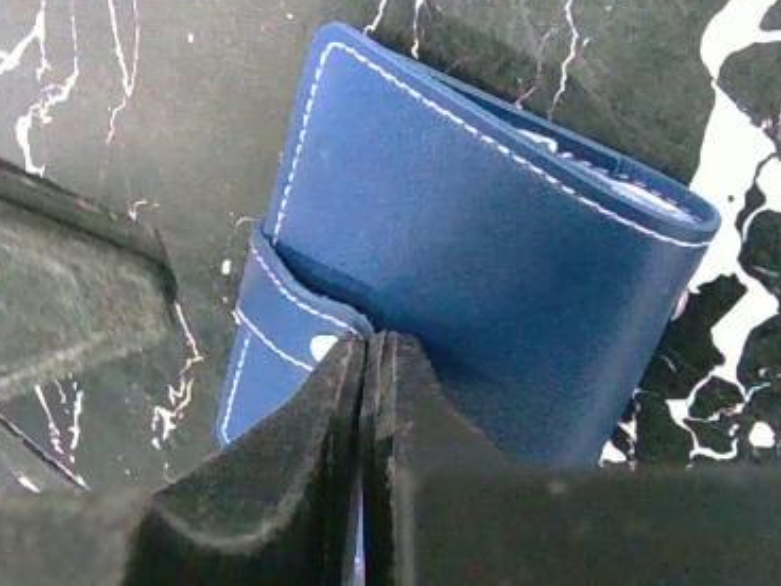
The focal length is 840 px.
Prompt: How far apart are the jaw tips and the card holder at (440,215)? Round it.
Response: Distance is 3 cm.

